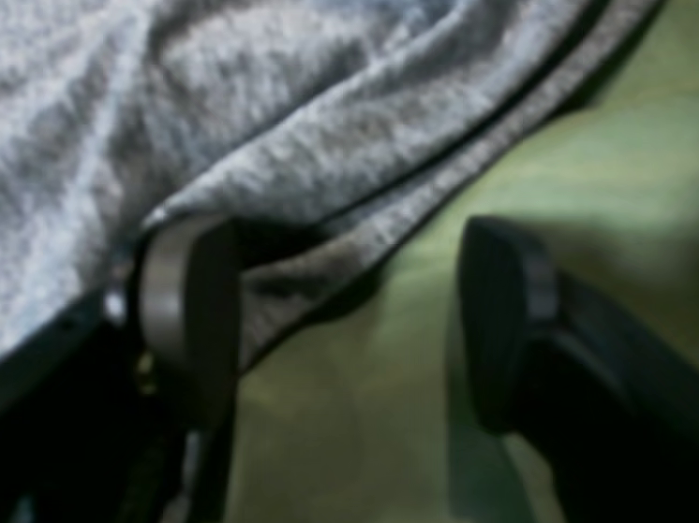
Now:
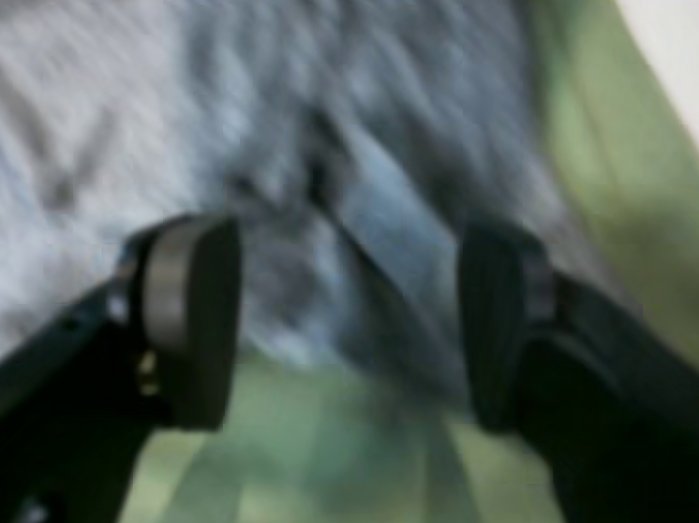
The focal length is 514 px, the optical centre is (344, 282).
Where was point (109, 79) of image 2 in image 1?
out of view
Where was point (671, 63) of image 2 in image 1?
out of view
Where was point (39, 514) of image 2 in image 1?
on the gripper
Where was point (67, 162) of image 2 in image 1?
out of view
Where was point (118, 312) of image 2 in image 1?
on the gripper
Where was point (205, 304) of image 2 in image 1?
on the gripper
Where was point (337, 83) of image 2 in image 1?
out of view
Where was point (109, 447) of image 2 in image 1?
on the gripper
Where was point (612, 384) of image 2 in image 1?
on the gripper
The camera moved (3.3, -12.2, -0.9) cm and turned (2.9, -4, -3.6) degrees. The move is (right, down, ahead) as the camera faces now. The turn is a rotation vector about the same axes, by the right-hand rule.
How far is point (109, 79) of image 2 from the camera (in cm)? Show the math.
Match in image 1: out of view, so can't triangulate
Estimated depth ≈ 19.7 cm
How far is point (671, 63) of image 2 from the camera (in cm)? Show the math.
Match in image 1: out of view, so can't triangulate
Estimated depth ≈ 18.0 cm
